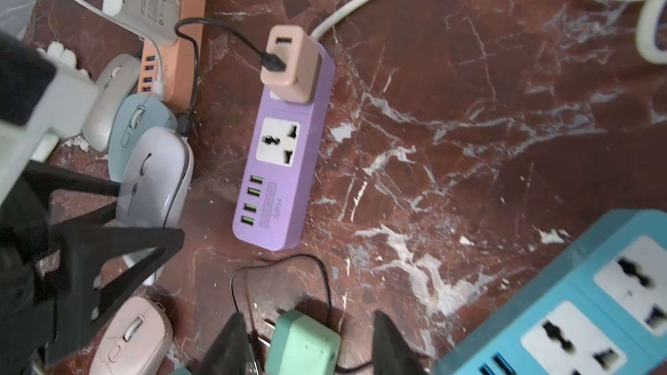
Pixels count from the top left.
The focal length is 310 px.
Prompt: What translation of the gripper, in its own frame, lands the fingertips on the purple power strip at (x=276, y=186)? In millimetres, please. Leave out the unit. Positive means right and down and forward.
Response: -26, +44, +143

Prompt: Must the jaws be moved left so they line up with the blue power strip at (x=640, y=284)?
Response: No

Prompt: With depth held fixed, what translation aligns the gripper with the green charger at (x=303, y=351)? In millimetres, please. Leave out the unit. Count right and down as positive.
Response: -3, +126

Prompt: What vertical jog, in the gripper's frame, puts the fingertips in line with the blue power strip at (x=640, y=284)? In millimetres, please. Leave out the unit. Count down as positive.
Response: +40

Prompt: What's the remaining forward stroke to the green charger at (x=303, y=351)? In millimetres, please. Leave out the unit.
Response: 72

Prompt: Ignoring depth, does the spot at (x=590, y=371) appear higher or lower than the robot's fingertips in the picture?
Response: Lower

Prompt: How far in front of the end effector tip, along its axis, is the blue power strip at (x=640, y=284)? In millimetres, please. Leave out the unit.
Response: 52

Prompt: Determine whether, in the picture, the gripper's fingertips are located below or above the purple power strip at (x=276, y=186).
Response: Below

